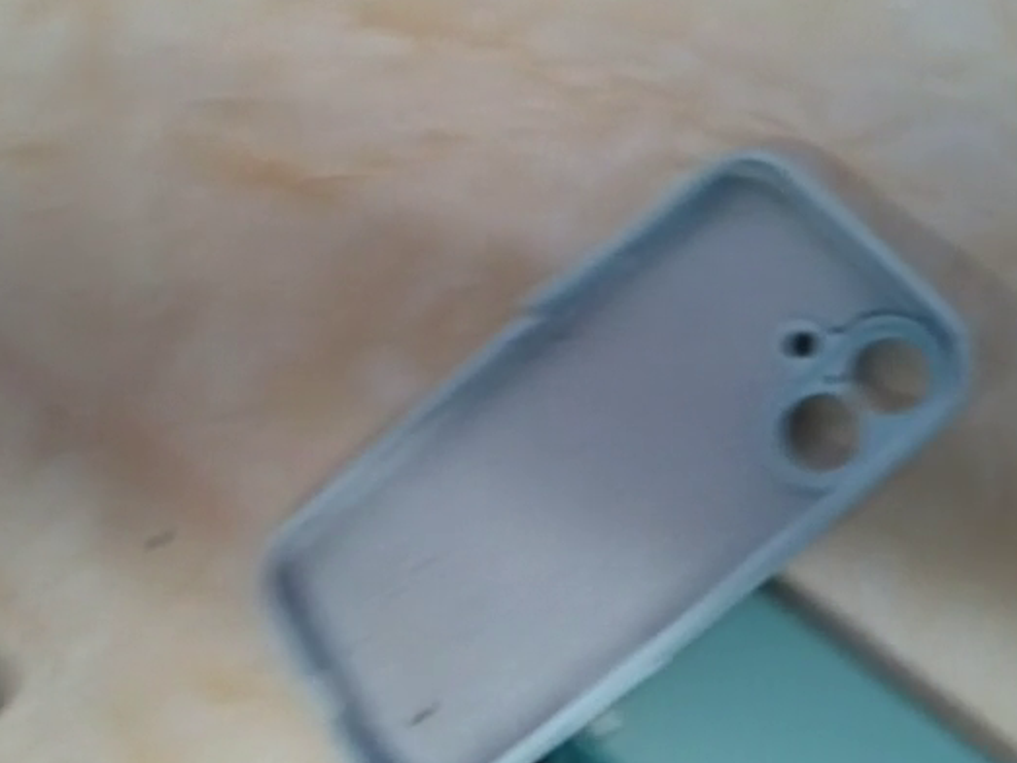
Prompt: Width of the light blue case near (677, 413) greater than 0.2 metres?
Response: no

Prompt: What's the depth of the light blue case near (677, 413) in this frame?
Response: approximately 0.211 metres

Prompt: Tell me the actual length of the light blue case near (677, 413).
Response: approximately 0.163 metres

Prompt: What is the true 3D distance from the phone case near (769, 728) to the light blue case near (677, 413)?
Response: approximately 0.068 metres

